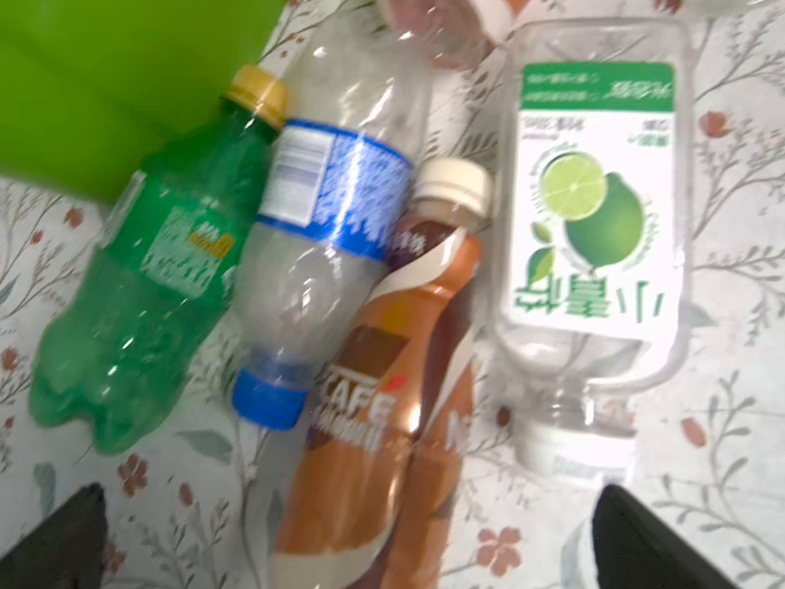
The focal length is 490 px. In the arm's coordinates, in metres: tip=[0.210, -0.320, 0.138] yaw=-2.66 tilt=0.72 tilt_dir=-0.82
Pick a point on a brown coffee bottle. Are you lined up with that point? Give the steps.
Brown coffee bottle: pixel (374, 456)
Going straight down, the gripper lands at: (391, 451)
Offset right in the image ≈ -0.005 m
Offset up in the image ≈ -0.002 m
Image right, in the arm's axes = (cos(yaw), sin(yaw)) = (cos(-2.66), sin(-2.66)) = (-0.886, -0.463)
Image up, in the arm's axes = (-sin(yaw), cos(yaw)) = (0.463, -0.886)
Move = offset right × image right + offset up × image up = -0.005 × (-0.886, -0.463) + (-0.002) × (0.463, -0.886) = (0.004, 0.004) m
New position = tip + move = (0.210, -0.320) + (0.004, 0.004) = (0.214, -0.316) m
Distance to move = √(0.004² + 0.004²) = 0.006 m
Lined up (within 0.02 m)? 0.006 < 0.02, so yes
